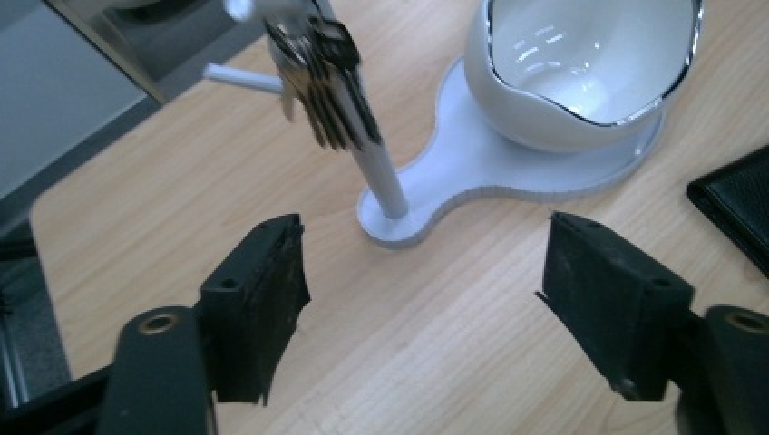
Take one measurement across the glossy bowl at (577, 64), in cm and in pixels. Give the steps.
Real size ≈ 12.4 cm
Opposite edges: (467, 76), (684, 76)
Size in the image = 684 − 467 = 217 px
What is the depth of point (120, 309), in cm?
32.5
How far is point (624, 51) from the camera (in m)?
0.281
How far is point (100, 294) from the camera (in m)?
0.336
